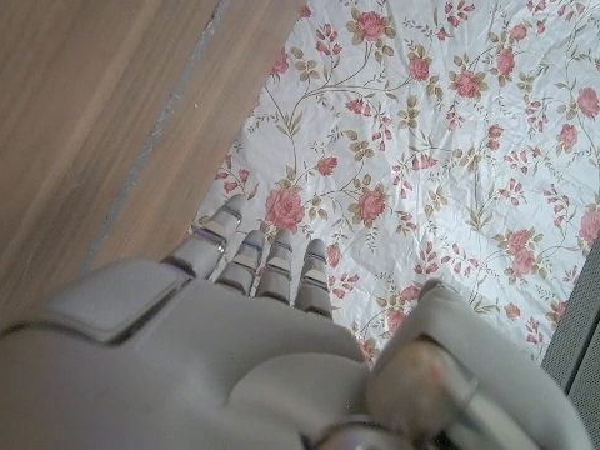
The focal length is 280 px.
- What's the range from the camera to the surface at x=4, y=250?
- 16.0cm
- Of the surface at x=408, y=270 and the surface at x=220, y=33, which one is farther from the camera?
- the surface at x=408, y=270
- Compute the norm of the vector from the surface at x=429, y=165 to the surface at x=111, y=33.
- 58.2cm
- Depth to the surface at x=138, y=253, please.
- 34.3cm
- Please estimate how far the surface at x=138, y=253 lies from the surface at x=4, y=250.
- 18.7cm
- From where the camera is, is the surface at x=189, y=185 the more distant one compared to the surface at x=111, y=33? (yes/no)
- yes
